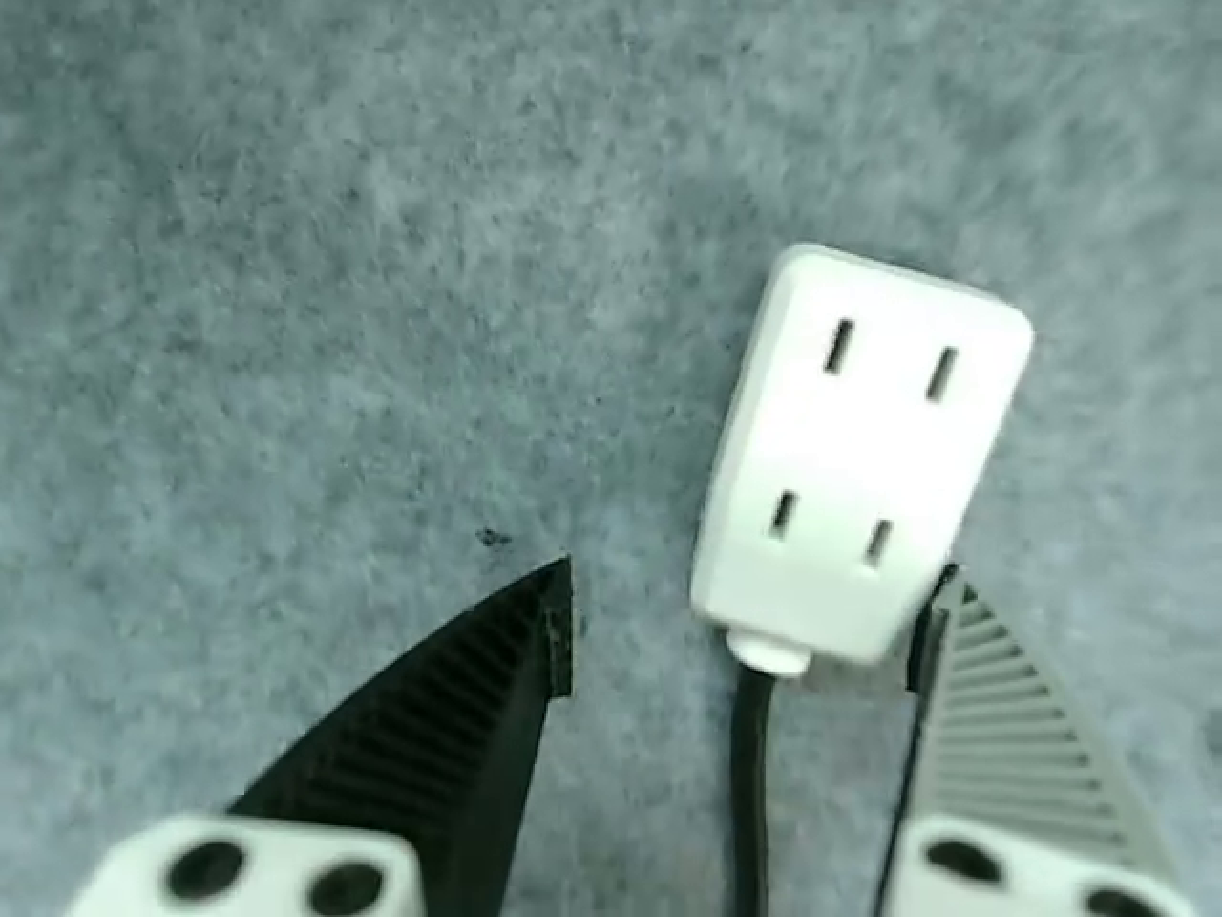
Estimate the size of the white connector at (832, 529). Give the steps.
Actual size: about 5.7 cm
Edge pixels: (788, 675), (912, 271)
Size in the image = sqrt((912 - 788)^2 + (675 - 271)^2) = 423 px
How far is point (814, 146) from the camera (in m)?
0.118
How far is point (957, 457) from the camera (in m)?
0.104
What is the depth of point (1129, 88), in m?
0.107
